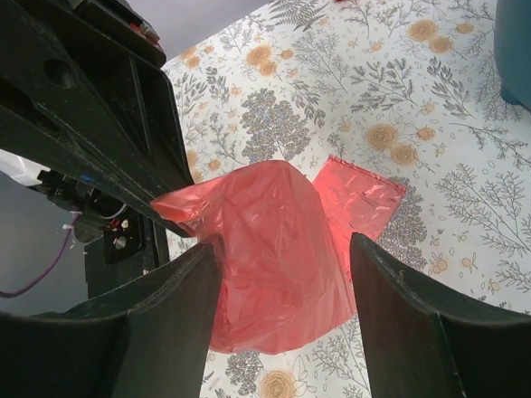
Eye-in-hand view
- L/R offset to the bag at (x=280, y=264) from the tips? Reply in plain English.
- Roughly 0.1 inches left for the bag at (x=280, y=264).
